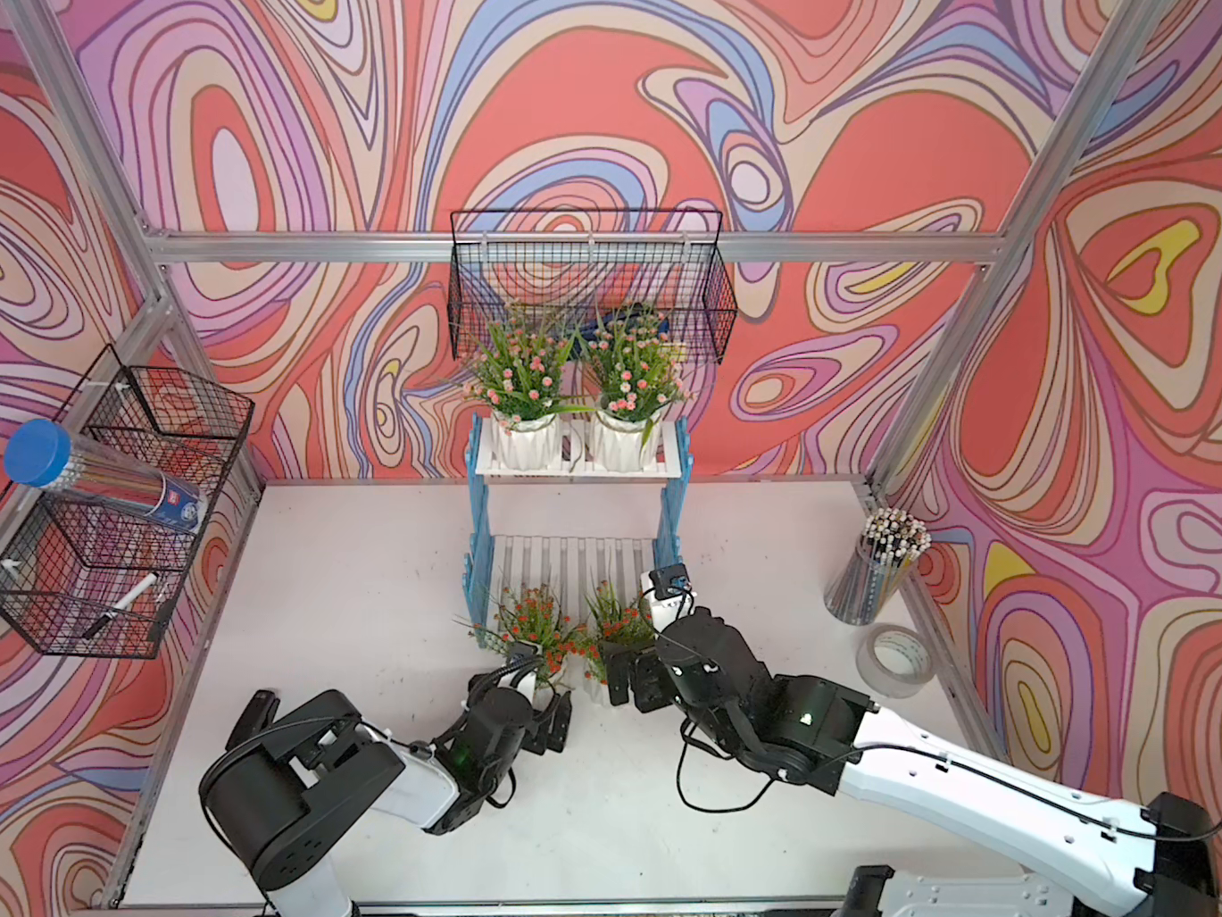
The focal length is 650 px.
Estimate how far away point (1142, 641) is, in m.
0.72
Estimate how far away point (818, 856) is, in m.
0.83
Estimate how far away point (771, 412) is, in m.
1.16
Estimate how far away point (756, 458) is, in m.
1.24
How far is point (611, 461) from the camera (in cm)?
84.4
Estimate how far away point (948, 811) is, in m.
0.46
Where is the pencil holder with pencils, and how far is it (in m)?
(891, 543), 0.902 m
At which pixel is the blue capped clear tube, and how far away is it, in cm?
(109, 478), 69.0 cm
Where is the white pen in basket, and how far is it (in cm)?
(105, 619), 72.3 cm
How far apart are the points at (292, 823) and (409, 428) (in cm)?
81.9
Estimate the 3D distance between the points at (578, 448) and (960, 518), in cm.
63.7
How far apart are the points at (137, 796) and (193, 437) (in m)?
0.53
